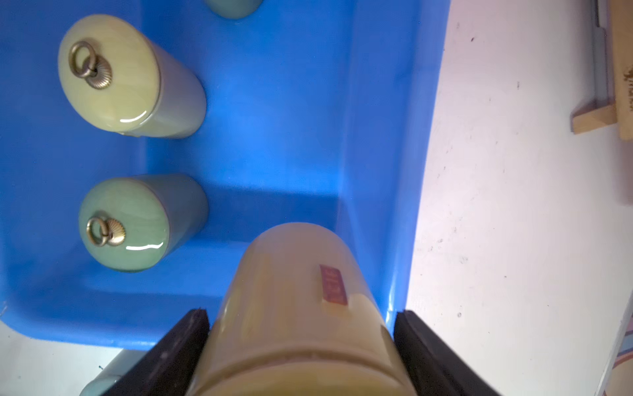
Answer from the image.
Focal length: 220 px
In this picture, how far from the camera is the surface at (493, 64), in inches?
9.7 in.
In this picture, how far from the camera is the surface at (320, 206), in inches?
10.8 in.
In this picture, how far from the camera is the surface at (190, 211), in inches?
9.2 in.
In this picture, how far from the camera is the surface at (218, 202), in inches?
10.9 in.
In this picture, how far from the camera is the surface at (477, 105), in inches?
9.9 in.
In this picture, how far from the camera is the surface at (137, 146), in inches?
10.4 in.
